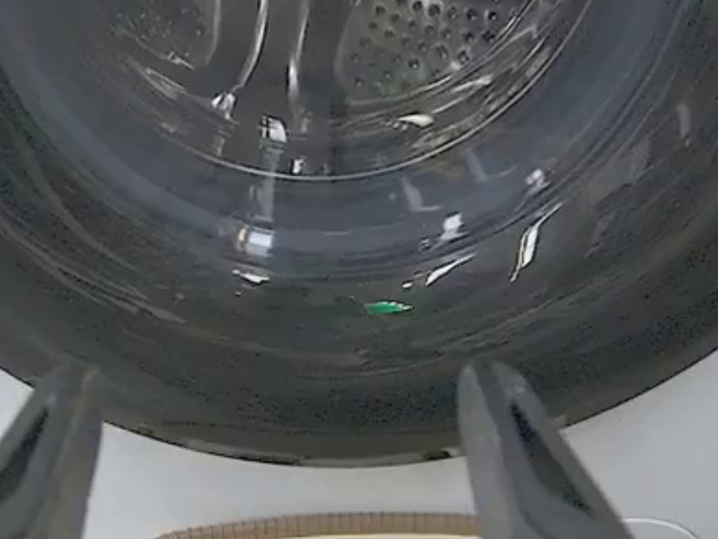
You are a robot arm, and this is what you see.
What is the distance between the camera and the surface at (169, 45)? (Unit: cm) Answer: roughly 42.7 cm
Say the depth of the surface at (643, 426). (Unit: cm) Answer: roughly 51.6 cm
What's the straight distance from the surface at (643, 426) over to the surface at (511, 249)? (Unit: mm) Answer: roughly 162 mm
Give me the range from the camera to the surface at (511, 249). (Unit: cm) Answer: roughly 42.4 cm
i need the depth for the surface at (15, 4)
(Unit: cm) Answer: roughly 39.6 cm
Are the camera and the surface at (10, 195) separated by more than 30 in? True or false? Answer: false
